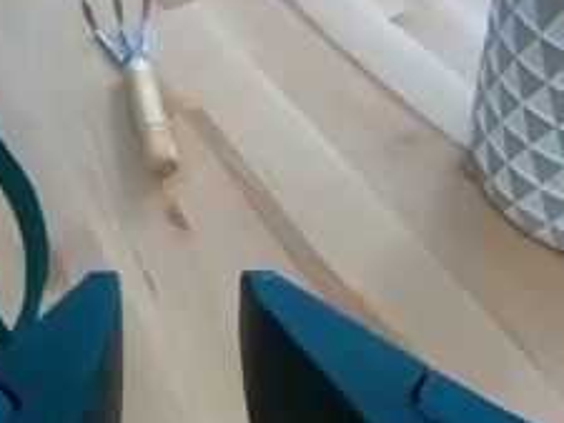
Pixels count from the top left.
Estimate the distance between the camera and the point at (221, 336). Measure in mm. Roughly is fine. ~360 mm.
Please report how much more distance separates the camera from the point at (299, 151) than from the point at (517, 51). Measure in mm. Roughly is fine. ~93 mm.
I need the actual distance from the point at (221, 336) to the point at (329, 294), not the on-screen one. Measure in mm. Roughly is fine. ~52 mm.
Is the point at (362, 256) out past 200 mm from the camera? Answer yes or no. Yes.
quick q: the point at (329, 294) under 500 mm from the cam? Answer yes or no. Yes.
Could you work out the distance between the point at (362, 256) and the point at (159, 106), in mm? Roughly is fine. ~136 mm.
